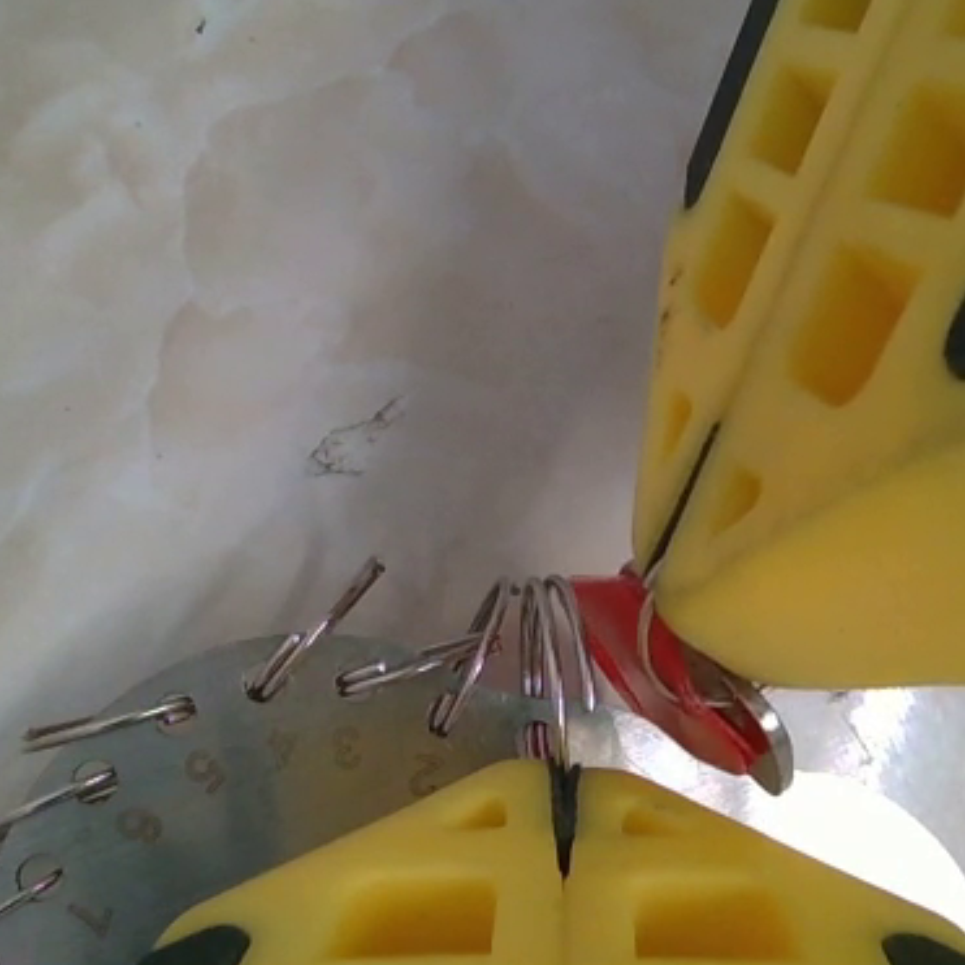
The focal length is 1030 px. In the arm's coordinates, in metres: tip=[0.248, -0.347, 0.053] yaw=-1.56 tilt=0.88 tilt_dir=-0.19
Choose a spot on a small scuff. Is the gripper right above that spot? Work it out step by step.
Small scuff: pixel (342, 456)
Going straight down, the gripper lands at: (493, 838)
Offset right in the picture ≈ -0.023 m
Offset up in the picture ≈ 0.049 m
Picture right, in the arm's axes = (cos(yaw), sin(yaw)) = (cos(-1.56), sin(-1.56)) = (0.011, -1.000)
Picture up, in the arm's axes = (-sin(yaw), cos(yaw)) = (1.000, 0.011)
Move = offset right × picture right + offset up × picture up = -0.023 × (0.011, -1.000) + 0.049 × (1.000, 0.011) = (0.049, 0.024) m
Goal = tip + move = (0.248, -0.347) + (0.049, 0.024) = (0.297, -0.323) m
Distance to move = √(0.049² + 0.024²) = 0.055 m
Lined up (within 0.02 m)? 0.055 ≥ 0.02, so no
